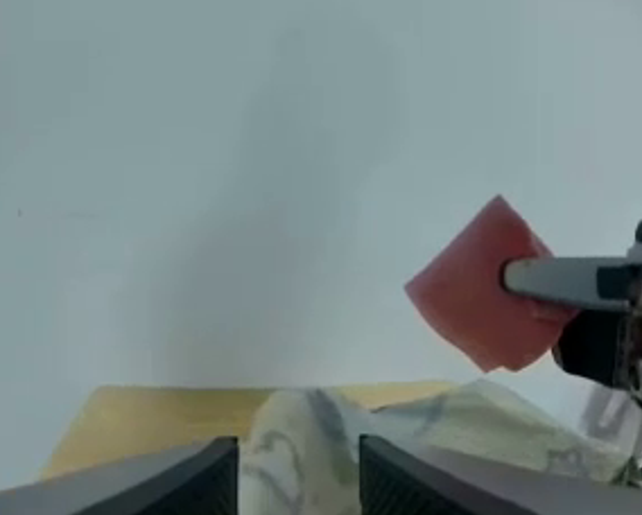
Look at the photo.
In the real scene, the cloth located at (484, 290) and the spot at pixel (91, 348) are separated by 20.0 inches, point to point.
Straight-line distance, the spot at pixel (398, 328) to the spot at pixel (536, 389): 17.7 inches.
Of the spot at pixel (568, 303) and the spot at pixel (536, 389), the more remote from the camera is the spot at pixel (536, 389).
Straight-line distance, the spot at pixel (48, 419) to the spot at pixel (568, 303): 26.2 inches.
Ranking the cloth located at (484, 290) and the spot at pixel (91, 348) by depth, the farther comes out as the spot at pixel (91, 348).
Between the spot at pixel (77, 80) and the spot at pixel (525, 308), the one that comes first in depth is the spot at pixel (525, 308).
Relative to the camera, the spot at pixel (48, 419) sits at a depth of 16.4 inches.
